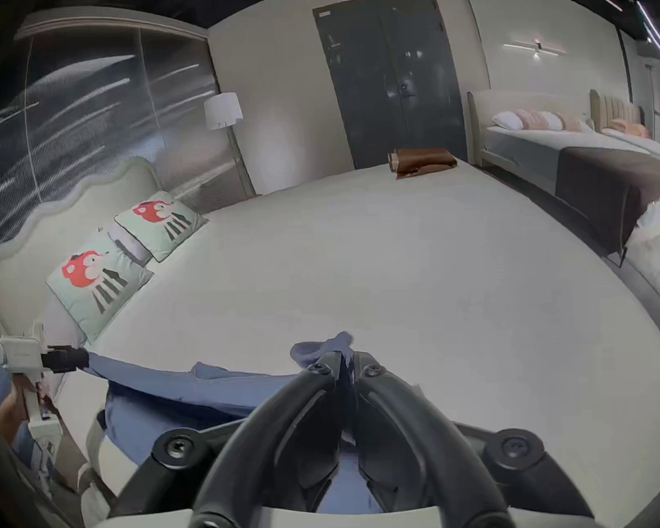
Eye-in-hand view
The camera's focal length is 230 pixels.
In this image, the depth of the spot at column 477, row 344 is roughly 24.7 centimeters.
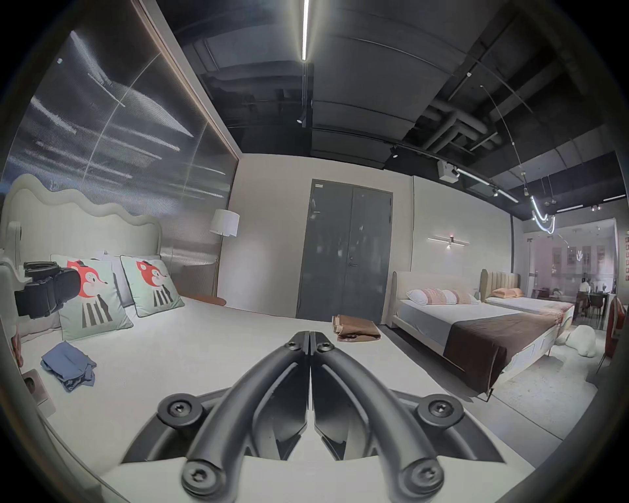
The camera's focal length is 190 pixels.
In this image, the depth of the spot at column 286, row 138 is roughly 305.2 centimeters.
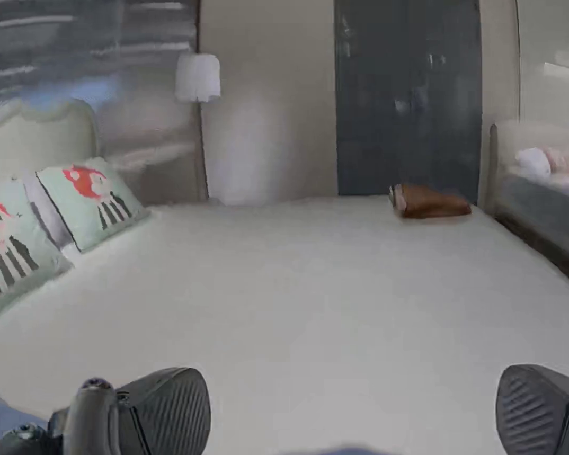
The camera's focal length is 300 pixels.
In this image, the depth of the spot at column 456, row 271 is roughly 60.8 centimeters.
